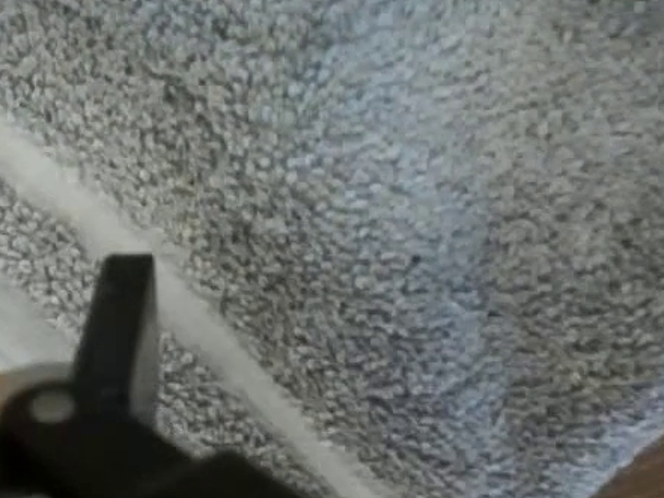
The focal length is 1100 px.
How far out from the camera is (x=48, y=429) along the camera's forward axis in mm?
110

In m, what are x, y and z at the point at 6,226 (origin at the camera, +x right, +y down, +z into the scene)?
(-0.074, -0.005, 0.250)

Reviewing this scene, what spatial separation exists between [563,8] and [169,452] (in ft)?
0.505

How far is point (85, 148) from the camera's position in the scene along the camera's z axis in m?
0.243

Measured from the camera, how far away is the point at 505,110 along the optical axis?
0.780 feet

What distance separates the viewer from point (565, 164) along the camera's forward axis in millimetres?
243

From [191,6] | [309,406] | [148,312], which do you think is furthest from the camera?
[309,406]

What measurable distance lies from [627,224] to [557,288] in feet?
0.069

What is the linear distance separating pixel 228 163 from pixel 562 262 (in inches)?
3.09

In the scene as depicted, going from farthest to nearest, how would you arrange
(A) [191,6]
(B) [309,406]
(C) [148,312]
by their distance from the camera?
1. (B) [309,406]
2. (A) [191,6]
3. (C) [148,312]

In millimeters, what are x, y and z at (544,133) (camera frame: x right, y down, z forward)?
(46, -25, 240)

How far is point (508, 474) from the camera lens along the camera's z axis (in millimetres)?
276

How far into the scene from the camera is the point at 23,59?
0.770ft

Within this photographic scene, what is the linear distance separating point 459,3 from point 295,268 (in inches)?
2.78

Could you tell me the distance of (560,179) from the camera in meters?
0.244

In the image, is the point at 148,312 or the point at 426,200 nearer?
the point at 148,312

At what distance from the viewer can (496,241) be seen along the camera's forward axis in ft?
0.822

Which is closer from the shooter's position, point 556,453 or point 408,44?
point 408,44

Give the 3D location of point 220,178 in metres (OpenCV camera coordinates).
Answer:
(-0.025, -0.016, 0.245)

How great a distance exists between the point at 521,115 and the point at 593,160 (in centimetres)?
1.9

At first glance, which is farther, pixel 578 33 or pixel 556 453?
pixel 556 453

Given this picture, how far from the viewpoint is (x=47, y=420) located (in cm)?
11.1

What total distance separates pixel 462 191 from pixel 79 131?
0.086 metres
